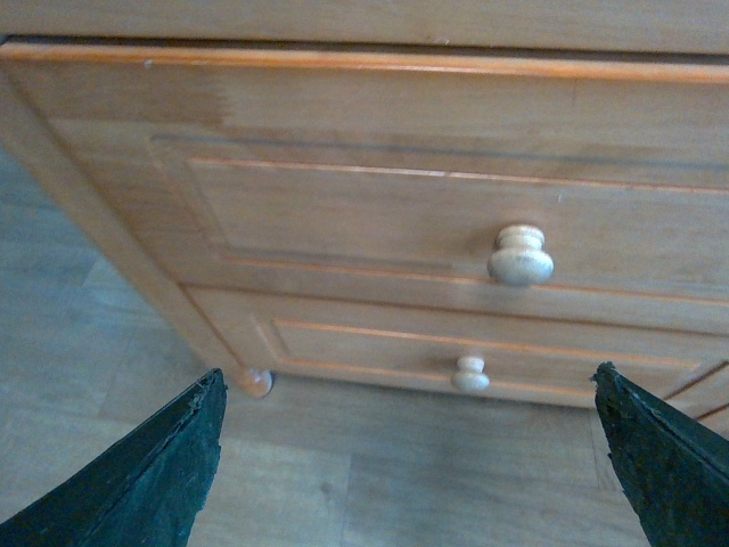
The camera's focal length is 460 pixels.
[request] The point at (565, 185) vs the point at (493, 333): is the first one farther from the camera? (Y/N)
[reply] N.
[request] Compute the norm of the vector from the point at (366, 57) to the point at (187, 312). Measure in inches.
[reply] 9 inches.
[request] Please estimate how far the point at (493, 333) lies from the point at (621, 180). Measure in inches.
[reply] 5 inches.
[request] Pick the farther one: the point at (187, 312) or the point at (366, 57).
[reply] The point at (187, 312).
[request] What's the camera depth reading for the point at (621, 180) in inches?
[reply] 6 inches.
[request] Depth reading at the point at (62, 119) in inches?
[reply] 7 inches.
